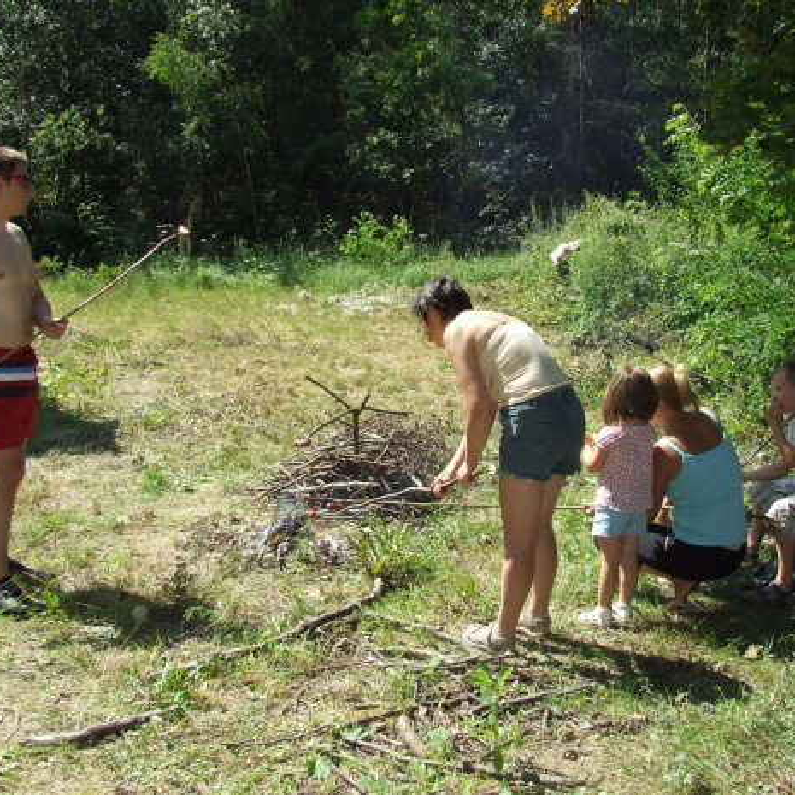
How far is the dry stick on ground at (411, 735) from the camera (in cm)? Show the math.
Endpoints: (399, 715), (421, 756)
Real size ≈ 16.9 cm
Apparent size = √((421 − 399)² + (756 − 715)²) = 47 px
Focal length ≈ 930 px
Depth = focal length × real size / apparent size = 930 × 16.9 / 47 = 334.4 cm
